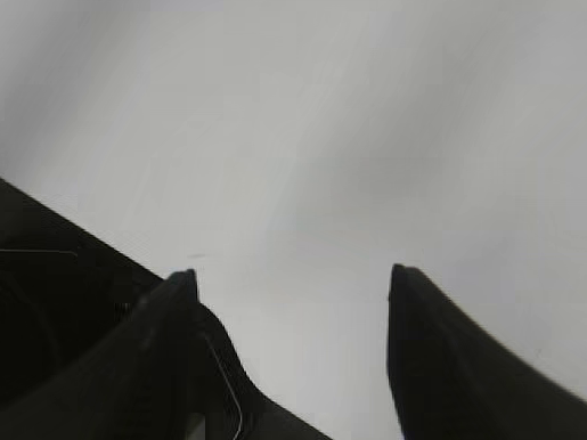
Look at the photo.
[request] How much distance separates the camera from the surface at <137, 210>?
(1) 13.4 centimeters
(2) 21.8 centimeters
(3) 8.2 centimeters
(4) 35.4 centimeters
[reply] 4
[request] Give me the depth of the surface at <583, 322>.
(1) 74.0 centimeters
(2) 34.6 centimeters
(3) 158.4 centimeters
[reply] 2
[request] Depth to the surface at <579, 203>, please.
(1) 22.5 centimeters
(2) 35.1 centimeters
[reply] 2
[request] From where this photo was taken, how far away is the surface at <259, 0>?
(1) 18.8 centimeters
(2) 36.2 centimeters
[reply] 2
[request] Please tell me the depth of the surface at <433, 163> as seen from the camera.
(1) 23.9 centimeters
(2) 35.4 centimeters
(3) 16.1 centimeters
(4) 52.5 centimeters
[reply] 2
